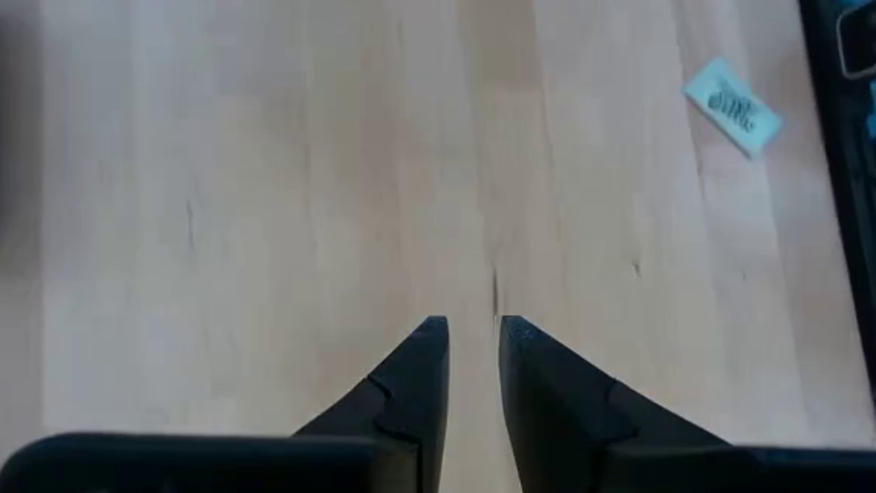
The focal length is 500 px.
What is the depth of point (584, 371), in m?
0.08
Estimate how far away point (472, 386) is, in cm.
27.1
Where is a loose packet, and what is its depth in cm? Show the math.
Location: (729, 106)
Opposite edges: (698, 70), (769, 141)
Apparent span = √((769 - 698)² + (141 - 70)²) = 100 px
Physical span ≈ 6.4 cm
Depth = focal length × physical span / apparent span = 500 × 6.4 / 100 = 32.0 cm
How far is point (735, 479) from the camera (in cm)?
3.6
